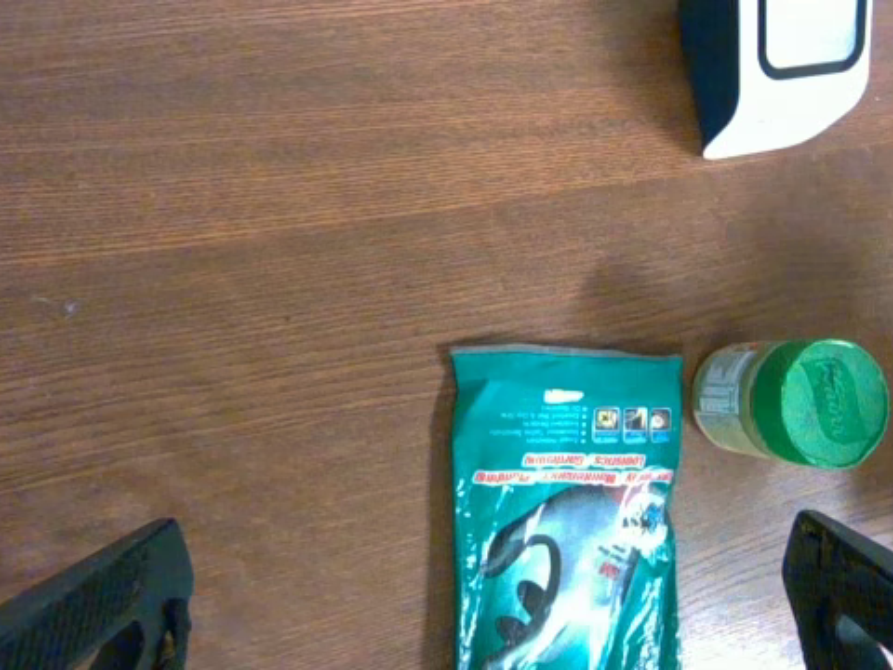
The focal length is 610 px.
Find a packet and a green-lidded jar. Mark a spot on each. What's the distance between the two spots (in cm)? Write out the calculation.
Packet: at (566, 417), depth ≈ 34.0 cm
Green-lidded jar: at (789, 397), depth ≈ 30.0 cm
Difference across the image ≈ 10.8 cm
Depth difference = 34.0 − 30.0 = 4.0 cm
Straight-line distance = √(difference across the image² + depth difference²) = √(10.8² + 4.0²) = 11.5 cm
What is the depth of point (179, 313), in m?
0.314
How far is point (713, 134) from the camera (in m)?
0.370
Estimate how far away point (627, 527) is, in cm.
34.6
